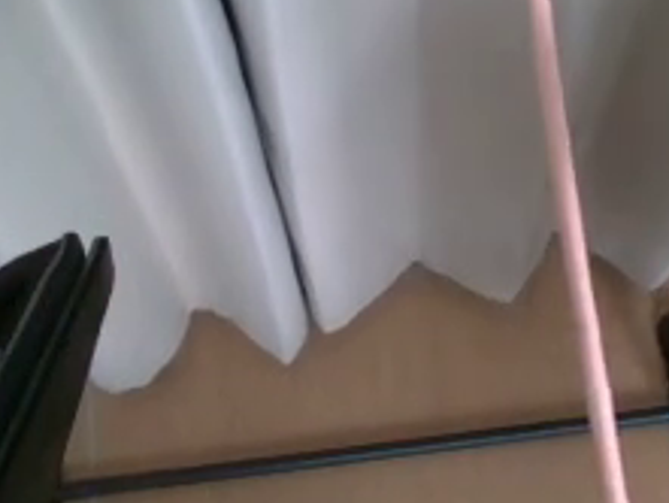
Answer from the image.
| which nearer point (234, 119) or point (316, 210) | point (234, 119) |
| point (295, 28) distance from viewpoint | 60.9 cm |
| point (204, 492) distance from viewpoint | 111.6 cm |
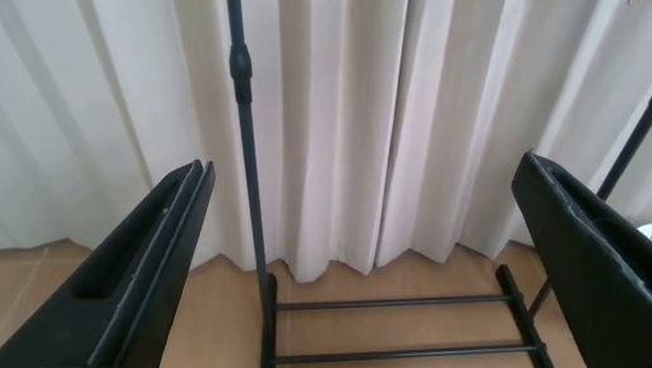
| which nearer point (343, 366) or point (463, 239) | point (343, 366) |
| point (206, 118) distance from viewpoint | 99.3 cm |
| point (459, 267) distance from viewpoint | 138.4 cm |
